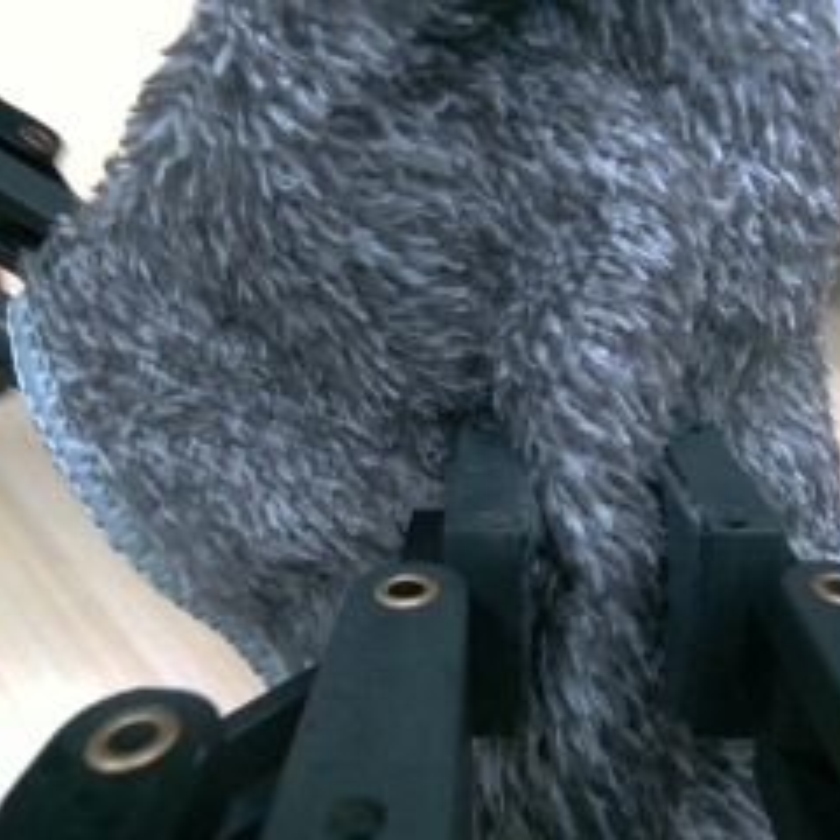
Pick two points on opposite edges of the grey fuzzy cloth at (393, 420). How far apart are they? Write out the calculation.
Real size ≈ 10.9 cm
Edges: (36, 420), (831, 420)
Size in the image = 831 - 36 = 795 px
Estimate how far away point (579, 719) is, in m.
0.081
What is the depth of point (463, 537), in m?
0.075
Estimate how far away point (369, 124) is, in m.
0.091
